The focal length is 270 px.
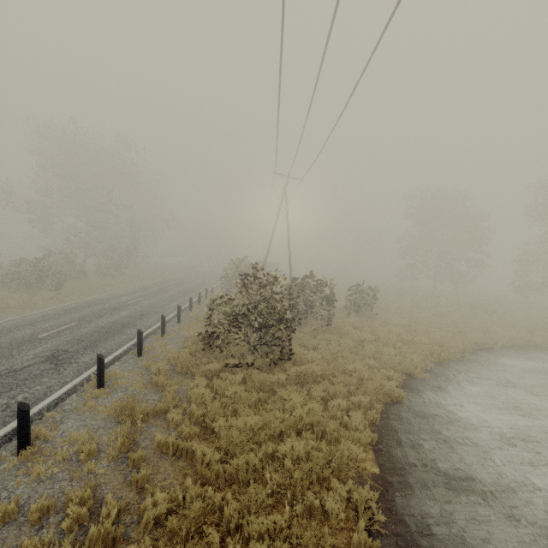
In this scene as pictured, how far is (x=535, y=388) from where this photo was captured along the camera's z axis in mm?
10641

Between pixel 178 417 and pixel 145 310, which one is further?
pixel 145 310

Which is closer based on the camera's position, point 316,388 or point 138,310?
point 316,388

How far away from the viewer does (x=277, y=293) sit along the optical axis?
9812 mm

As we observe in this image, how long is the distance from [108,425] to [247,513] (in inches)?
158

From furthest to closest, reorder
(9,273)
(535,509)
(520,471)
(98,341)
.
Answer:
(9,273), (98,341), (520,471), (535,509)

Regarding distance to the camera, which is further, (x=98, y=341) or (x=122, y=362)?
(x=98, y=341)

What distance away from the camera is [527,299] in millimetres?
34156

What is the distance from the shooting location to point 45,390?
741cm

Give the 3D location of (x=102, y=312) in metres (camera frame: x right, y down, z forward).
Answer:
(-9.89, 2.20, 15.79)

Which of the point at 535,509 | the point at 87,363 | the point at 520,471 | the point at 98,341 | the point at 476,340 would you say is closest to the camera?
the point at 535,509

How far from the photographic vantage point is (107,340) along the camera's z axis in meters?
11.4

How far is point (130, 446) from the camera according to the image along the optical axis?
5625 mm

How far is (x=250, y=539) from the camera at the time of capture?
4.16 meters

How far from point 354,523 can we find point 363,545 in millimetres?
532

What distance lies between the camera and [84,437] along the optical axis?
5824 mm

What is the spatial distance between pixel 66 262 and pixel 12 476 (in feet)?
93.4

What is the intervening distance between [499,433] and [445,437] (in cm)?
178

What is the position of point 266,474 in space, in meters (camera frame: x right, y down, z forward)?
(-0.14, 3.90, 5.32)

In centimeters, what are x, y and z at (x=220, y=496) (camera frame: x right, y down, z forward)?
(-92, 384, 473)

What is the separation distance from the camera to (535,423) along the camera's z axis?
8258mm
